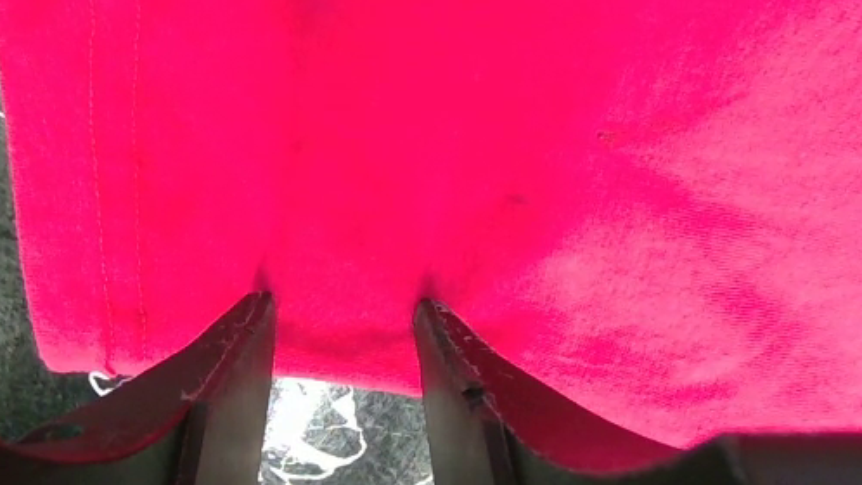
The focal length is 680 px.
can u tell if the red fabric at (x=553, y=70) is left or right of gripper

right

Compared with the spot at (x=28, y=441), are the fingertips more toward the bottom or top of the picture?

top

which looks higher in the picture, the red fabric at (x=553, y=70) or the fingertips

the red fabric at (x=553, y=70)

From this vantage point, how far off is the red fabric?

12.1 cm

